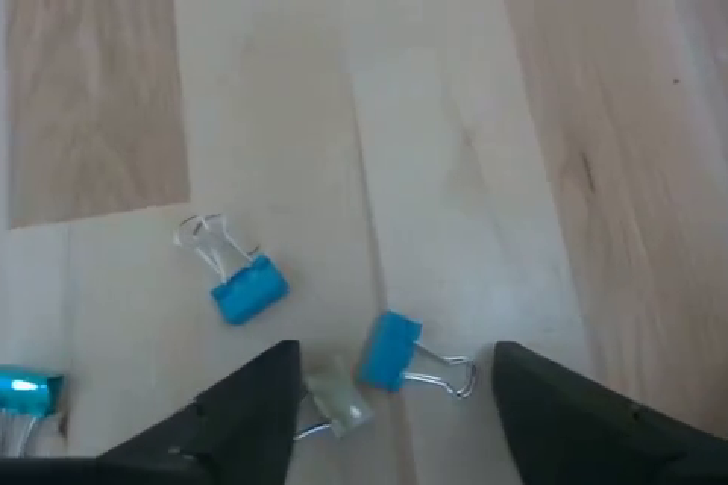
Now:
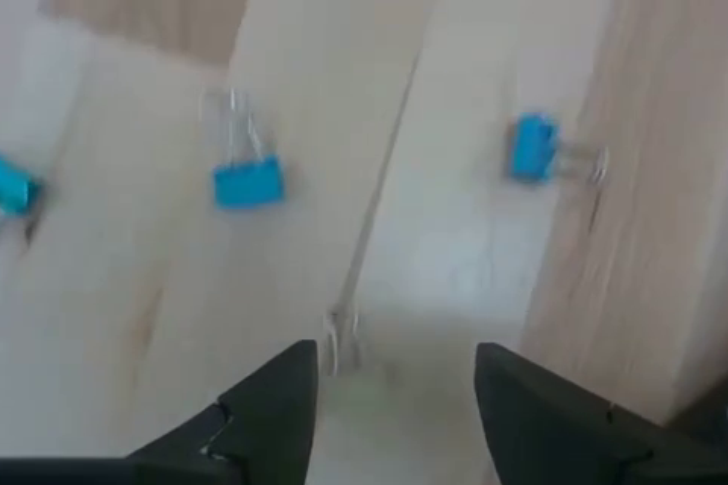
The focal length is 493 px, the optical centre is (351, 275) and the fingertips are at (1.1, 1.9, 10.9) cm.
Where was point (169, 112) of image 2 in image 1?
[150, 258]
